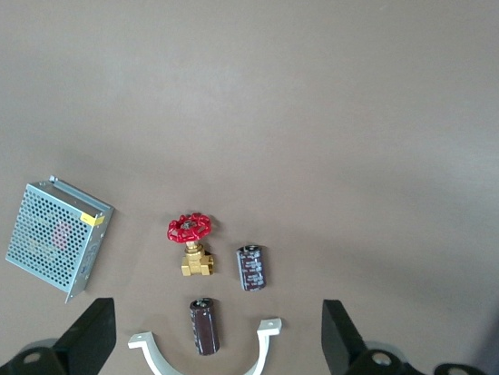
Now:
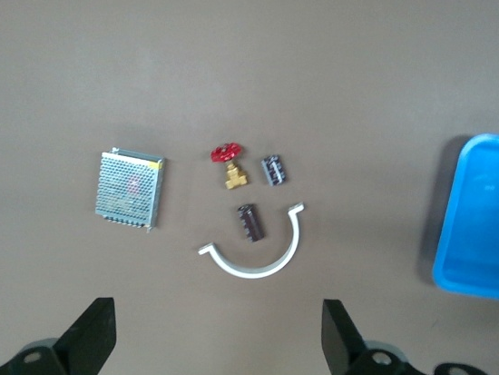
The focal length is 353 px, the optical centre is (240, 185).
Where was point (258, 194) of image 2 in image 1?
[224, 290]
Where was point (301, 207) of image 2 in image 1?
[277, 329]
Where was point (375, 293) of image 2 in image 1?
out of view
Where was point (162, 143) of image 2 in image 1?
[115, 187]
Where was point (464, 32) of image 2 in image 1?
out of view
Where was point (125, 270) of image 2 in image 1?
[37, 331]
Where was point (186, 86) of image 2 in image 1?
[160, 120]
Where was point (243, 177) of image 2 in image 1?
[207, 266]
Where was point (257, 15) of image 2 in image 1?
[280, 45]
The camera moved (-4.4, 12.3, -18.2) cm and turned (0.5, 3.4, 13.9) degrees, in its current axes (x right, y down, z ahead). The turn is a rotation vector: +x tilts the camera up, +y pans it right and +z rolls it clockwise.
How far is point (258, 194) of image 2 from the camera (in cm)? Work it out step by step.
Same point in image 1: (224, 290)
Lens distortion: small
With the camera's turn undone = (224, 290) rotated by (-0.5, -3.4, -13.9) degrees = (229, 297)
Parallax in y = 297 - 194 = 103 px
Pixels from centre = 297 - 185 = 112 px
Depth = (focal length * move down - pixels from centre * move ahead) / parallax = (353 * 12.3 - 112 * (-18.2)) / 103 = (4341.9 - (-2038.4)) / 103 = 6380.3 / 103 = 61.9 cm
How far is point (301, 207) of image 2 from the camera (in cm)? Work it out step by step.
Same point in image 1: (277, 329)
Lens distortion: small
With the camera's turn undone = (277, 329) rotated by (-0.5, -3.4, -13.9) degrees = (290, 321)
Parallax in y = 321 - 207 = 114 px
Pixels from centre = 321 - 185 = 136 px
Depth = (focal length * move down - pixels from centre * move ahead) / parallax = (353 * 12.3 - 136 * (-18.2)) / 114 = (4341.9 - (-2475.2)) / 114 = 6817.1 / 114 = 59.8 cm
